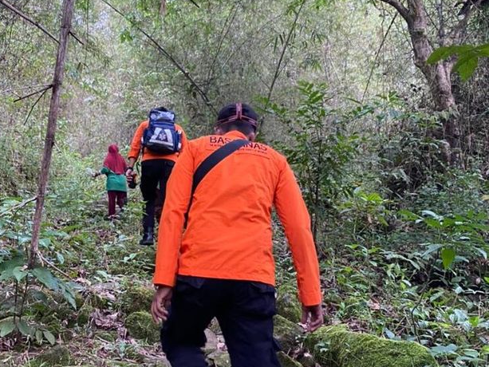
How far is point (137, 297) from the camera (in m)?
4.715
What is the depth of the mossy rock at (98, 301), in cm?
467.2
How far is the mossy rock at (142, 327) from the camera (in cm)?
435.0
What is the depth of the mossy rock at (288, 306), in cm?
480.5
